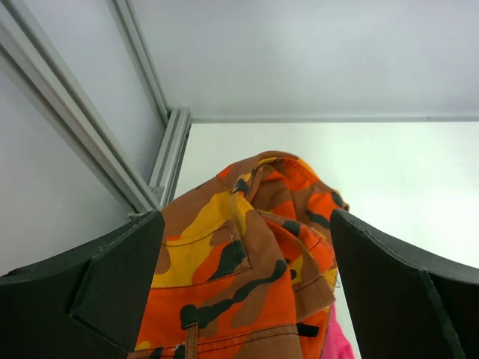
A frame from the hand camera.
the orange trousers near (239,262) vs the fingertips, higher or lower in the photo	Lower
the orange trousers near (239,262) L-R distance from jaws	Left: 0.5 centimetres
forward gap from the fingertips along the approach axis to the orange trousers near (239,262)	3.8 centimetres
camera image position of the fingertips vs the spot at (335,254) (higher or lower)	Higher
